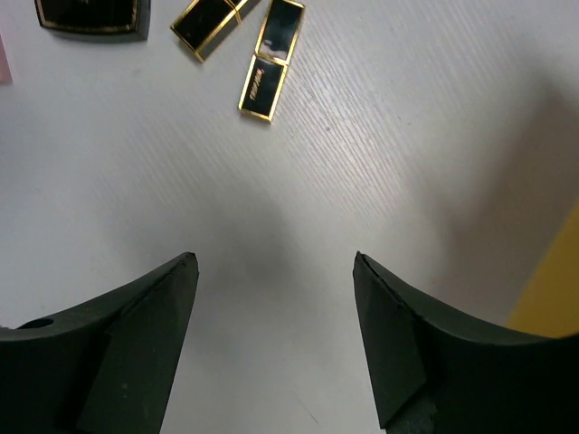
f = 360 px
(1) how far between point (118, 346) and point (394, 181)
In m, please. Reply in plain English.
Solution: approx 0.22 m
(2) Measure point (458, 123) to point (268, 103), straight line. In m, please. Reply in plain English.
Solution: Around 0.14 m, point to point.
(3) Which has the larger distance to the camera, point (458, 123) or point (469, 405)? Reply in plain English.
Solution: The more distant is point (458, 123).
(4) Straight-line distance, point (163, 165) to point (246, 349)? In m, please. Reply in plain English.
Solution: Somewhere around 0.15 m.
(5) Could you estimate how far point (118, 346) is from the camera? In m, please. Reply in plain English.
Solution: Its depth is about 0.08 m.
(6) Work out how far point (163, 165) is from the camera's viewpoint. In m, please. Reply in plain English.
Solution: Roughly 0.25 m.
